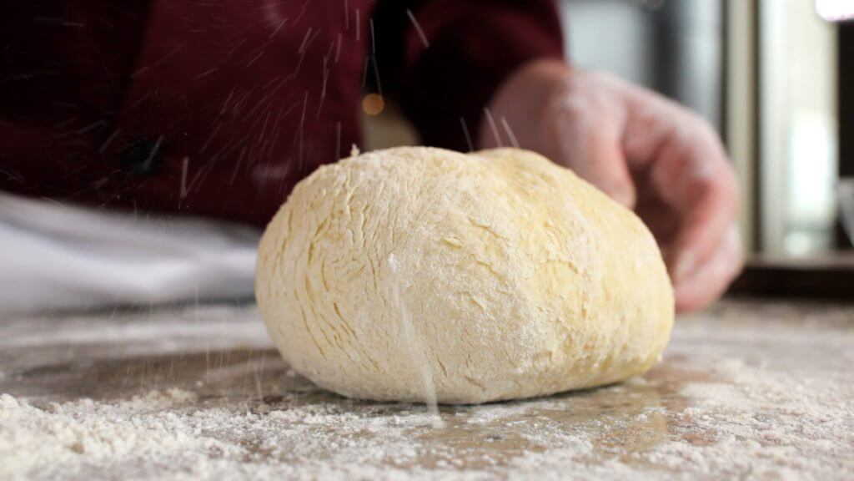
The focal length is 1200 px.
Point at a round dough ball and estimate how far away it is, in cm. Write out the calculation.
Position in the image: (461, 277)
Edges: (259, 267), (670, 291)
Apparent size = √((670 − 259)² + (291 − 267)²) = 412 px
Actual size ≈ 16.5 cm
Depth = focal length × actual size / apparent size = 1200 × 16.5 / 412 = 48.1 cm
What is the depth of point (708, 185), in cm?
66.5
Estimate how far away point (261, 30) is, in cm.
48.6
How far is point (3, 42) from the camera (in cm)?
45.2
